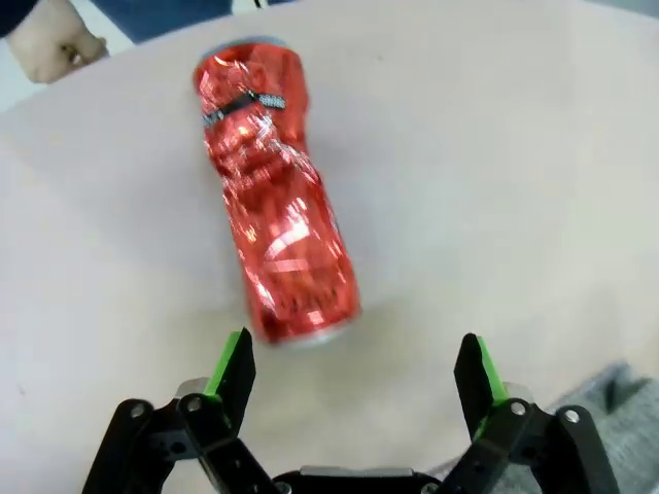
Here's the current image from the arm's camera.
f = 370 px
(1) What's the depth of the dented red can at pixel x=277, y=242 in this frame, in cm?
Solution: 14.4 centimetres.
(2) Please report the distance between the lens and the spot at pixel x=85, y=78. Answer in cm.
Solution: 16.6 centimetres.
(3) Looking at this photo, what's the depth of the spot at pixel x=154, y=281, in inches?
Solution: 7.2 inches.
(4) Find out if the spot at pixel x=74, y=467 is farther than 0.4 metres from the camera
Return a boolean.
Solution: False
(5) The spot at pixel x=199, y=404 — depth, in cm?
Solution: 9.5 centimetres.
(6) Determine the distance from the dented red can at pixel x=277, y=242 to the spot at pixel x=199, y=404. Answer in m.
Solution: 0.070 metres.
